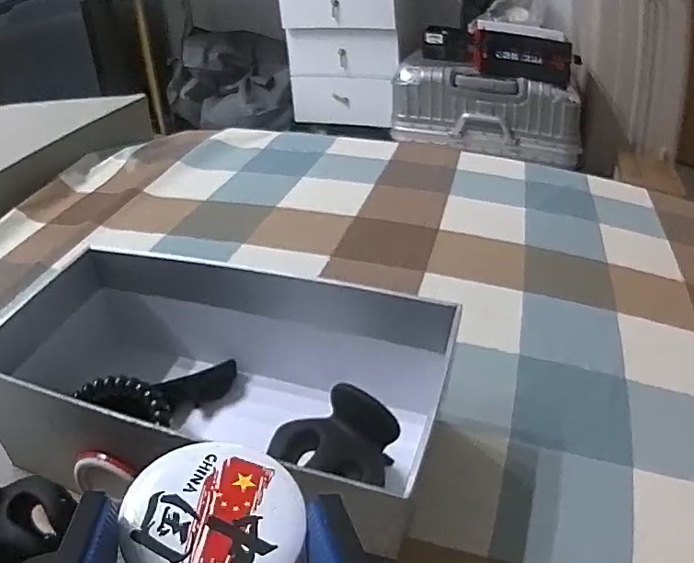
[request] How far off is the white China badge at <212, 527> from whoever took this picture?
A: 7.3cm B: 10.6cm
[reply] B
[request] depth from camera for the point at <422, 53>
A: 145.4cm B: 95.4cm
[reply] A
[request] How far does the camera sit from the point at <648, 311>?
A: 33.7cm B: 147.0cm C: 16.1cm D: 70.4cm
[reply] A
